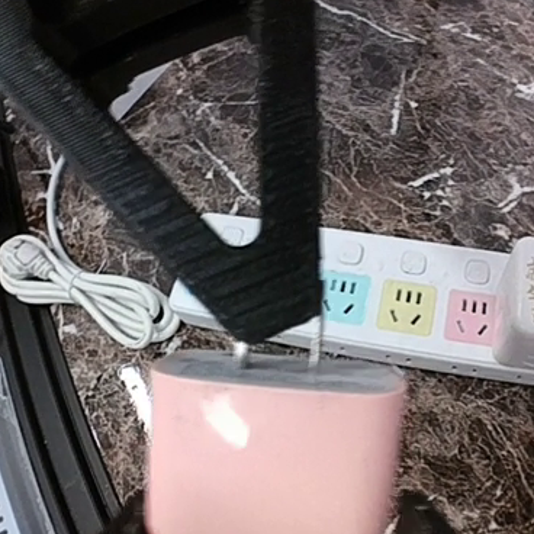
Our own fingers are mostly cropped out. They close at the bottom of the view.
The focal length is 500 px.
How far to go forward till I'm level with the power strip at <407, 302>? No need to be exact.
Around 20 centimeters to go.
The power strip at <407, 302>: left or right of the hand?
Right, no doubt.
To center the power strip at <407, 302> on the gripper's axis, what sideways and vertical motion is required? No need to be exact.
Go 8 centimeters to the right and 6 centimeters down.
